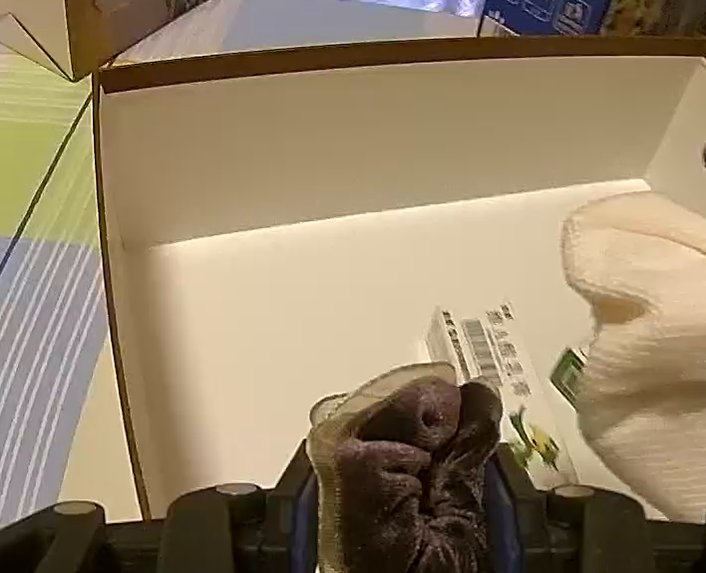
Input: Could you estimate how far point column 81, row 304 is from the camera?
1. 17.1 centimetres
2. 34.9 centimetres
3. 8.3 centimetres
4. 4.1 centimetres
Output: 2
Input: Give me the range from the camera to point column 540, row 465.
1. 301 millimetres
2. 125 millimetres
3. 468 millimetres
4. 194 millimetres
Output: 1
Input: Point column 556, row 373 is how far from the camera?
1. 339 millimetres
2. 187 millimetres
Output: 1
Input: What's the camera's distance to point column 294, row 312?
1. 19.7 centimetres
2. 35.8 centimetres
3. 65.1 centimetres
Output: 2
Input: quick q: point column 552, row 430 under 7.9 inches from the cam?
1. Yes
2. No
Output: 2
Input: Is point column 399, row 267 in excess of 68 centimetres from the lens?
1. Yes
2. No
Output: 2
